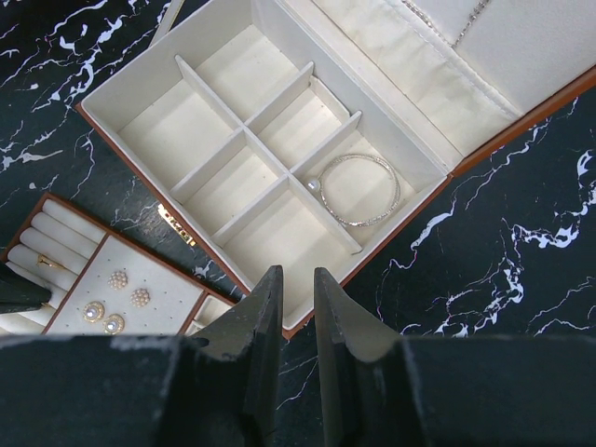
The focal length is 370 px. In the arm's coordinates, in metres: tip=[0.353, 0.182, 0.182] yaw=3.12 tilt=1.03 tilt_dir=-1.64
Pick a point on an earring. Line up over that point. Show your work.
Earring: at (94, 311)
Spot straight below the gripper: (285, 281)
Offset right in the image ≈ -0.149 m
Offset up in the image ≈ -0.023 m
Image right, in the arm's axes = (cos(yaw), sin(yaw)) = (cos(3.12), sin(3.12)) = (-1.000, 0.022)
Image up, in the arm's axes = (-sin(yaw), cos(yaw)) = (-0.022, -1.000)
Move = offset right · image right + offset up · image up = -0.149 · (-1.000, 0.022) + (-0.023) · (-0.022, -1.000) = (0.150, 0.020) m
New position = tip + move = (0.353, 0.182) + (0.150, 0.020) = (0.503, 0.202) m
Distance to move = √(0.150² + 0.020²) = 0.151 m
Lined up to begin with (within 0.02 m)? 0.151 ≥ 0.02, so no
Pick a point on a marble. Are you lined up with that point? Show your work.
Marble: at (495, 258)
Spot straight below the gripper: (285, 281)
Offset right in the image ≈ 0.192 m
Offset up in the image ≈ 0.019 m
Image right, in the arm's axes = (cos(yaw), sin(yaw)) = (cos(3.12), sin(3.12)) = (-1.000, 0.022)
Image up, in the arm's axes = (-sin(yaw), cos(yaw)) = (-0.022, -1.000)
Move = offset right · image right + offset up · image up = 0.192 · (-1.000, 0.022) + 0.019 · (-0.022, -1.000) = (-0.192, -0.015) m
New position = tip + move = (0.353, 0.182) + (-0.192, -0.015) = (0.161, 0.167) m
Distance to move = √((-0.192)² + (-0.015)²) = 0.193 m
Lined up (within 0.02 m)? 0.193 ≥ 0.02, so no
